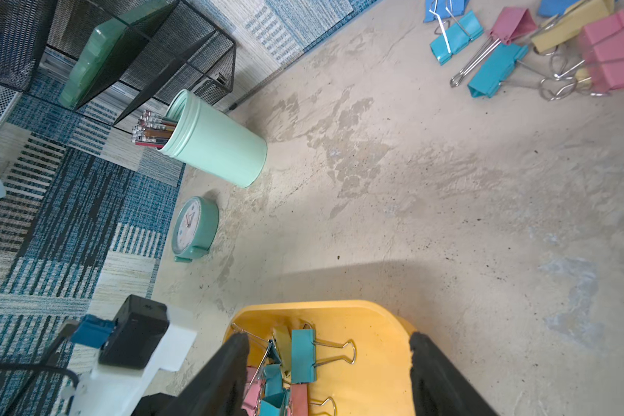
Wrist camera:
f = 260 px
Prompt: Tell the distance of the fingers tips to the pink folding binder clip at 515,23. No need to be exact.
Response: 31 cm.

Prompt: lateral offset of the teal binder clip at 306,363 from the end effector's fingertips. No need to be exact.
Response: Left by 3 cm.

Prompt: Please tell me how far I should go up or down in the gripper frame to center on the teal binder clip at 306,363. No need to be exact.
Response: Down by 19 cm.

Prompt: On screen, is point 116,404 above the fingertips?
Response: No.

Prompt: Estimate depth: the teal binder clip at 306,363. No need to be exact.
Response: 29 cm.

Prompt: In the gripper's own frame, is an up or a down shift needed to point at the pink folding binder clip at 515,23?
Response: Up.

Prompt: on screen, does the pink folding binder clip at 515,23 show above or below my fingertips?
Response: Above.

